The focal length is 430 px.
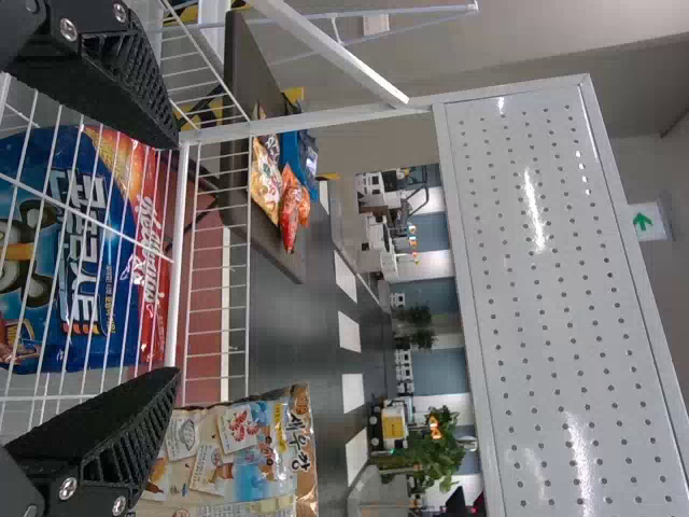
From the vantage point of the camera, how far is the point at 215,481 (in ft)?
1.26

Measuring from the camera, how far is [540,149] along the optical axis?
19.40 inches

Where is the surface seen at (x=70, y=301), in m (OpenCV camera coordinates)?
(-0.291, 0.047, 0.439)

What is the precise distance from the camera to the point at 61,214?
45.0 centimetres

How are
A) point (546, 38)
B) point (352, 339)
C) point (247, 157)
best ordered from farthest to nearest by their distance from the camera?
point (352, 339) > point (546, 38) > point (247, 157)

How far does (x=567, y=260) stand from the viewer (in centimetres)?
45.1

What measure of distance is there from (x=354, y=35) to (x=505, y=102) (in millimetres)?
1660

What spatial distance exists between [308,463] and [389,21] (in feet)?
6.52

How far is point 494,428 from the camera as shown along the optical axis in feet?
1.37

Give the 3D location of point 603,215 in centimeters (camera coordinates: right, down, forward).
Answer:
(27.6, -4.4, 45.8)

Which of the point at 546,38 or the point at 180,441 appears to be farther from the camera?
the point at 546,38

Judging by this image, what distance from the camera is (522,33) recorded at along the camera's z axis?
5.908 ft

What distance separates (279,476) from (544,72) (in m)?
2.00

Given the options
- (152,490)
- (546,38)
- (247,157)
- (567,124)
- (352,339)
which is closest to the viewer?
(152,490)

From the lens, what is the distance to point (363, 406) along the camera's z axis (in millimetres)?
7028

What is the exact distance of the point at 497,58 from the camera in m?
1.80

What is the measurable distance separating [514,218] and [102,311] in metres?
0.47

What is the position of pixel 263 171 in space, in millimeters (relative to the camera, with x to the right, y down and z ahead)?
(-266, -261, 1312)

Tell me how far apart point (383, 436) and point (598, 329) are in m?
7.62

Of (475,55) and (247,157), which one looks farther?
(475,55)

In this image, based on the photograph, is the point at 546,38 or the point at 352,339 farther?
the point at 352,339

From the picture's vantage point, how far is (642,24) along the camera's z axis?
170.8 cm

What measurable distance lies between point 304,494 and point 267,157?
1.10 meters
